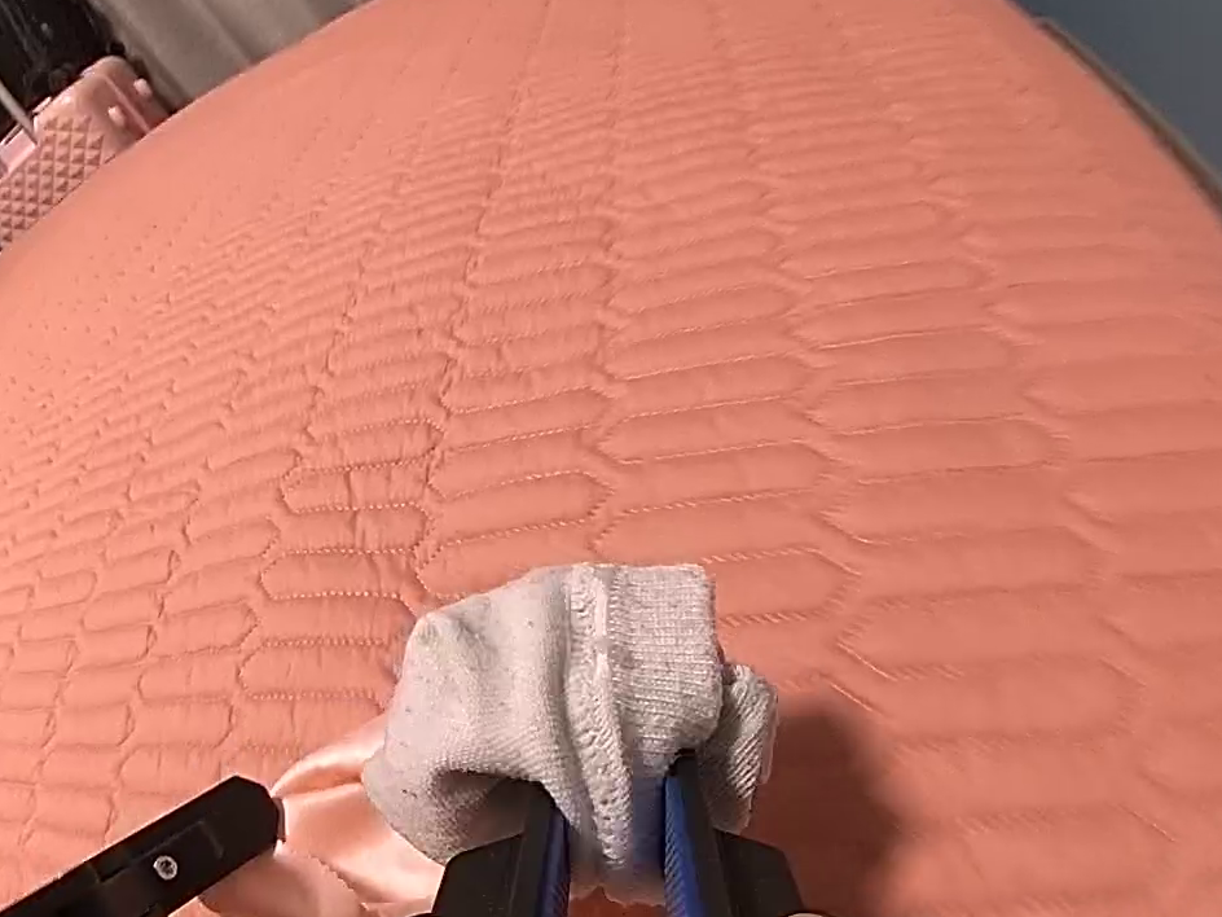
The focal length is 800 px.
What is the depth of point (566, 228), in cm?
31.1
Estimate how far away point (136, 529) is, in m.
0.324
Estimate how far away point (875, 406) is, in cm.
21.1
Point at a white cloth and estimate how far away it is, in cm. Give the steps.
Pixel: (580, 678)
Edges: (400, 676), (769, 758)
Size in pixels = √((769 - 400)² + (758 - 676)²) = 378 px
Physical size ≈ 5.6 cm
Depth = focal length × physical size / size in pixels = 800 × 5.6 / 378 = 11.9 cm
